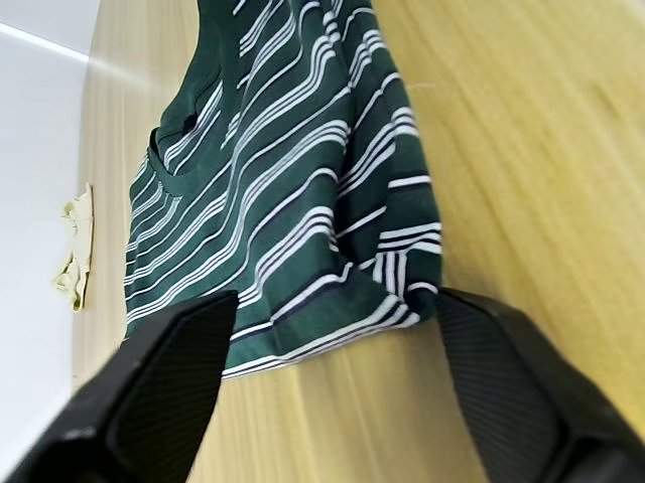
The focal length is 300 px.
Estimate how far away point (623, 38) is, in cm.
8.0
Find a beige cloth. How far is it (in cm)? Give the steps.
Location: (71, 281)
Edge pixels: (68, 298), (82, 194)
Apparent size = sqrt((82 - 68)^2 + (298 - 194)^2) = 105 px
Physical size ≈ 19.5 cm
Depth = focal length * physical size / apparent size = 300 * 19.5 / 105 = 55.7 cm
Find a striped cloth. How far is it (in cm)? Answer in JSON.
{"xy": [280, 190], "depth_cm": 14.0}
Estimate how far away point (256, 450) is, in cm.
16.5
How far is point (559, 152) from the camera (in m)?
0.088
